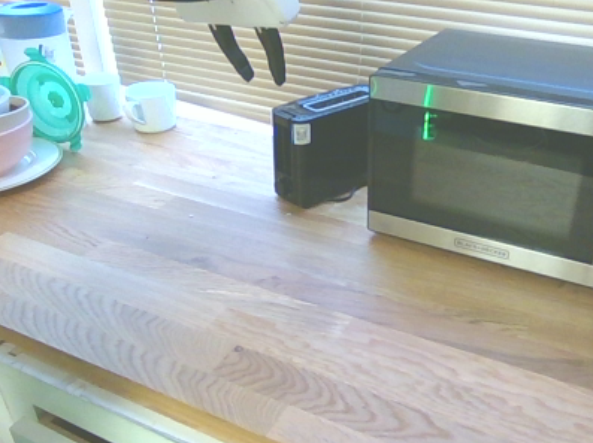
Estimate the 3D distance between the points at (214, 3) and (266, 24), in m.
0.078
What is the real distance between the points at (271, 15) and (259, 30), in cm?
4.8
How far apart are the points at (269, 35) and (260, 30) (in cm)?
1.4
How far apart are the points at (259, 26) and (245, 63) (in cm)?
10.3
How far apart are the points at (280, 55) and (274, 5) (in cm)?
9.8
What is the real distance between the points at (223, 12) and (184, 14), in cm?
8.0
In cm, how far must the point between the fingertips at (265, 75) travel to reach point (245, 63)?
3.6
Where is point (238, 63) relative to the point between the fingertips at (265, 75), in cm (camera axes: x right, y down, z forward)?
-3.8, -1.6, -0.4
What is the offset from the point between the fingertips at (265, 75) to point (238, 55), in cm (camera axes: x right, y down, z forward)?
-3.7, -2.6, -0.7
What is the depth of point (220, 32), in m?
0.808
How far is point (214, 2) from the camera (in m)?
0.759
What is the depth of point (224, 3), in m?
0.750
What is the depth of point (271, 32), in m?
0.757
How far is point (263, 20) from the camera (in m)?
0.734
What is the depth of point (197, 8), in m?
0.785
